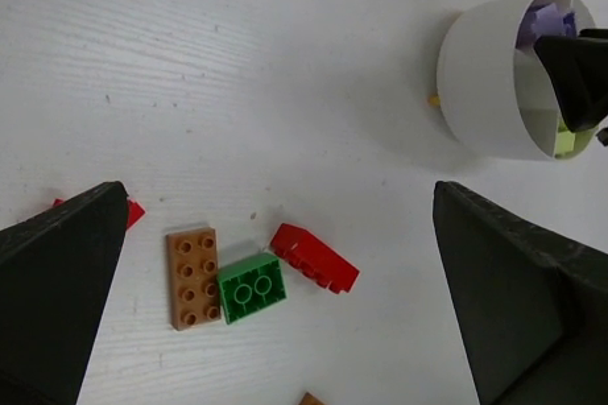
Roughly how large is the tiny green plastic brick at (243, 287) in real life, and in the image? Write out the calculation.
Actual span ≈ 4.4 cm
Opposite edges: (222, 297), (279, 273)
Span in pixels = √((279 − 222)² + (297 − 273)²) = 62 px
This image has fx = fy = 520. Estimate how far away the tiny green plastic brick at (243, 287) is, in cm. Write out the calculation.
Distance = focal length × actual span / span in pixels = 520 × 4.4 / 62 = 36.9 cm
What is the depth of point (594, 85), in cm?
34.1
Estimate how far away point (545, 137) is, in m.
0.447
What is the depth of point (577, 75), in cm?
35.2
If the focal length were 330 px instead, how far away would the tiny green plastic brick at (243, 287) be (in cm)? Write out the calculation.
Distance = focal length × actual span / span in pixels = 330 × 4.4 / 62 = 23.4 cm
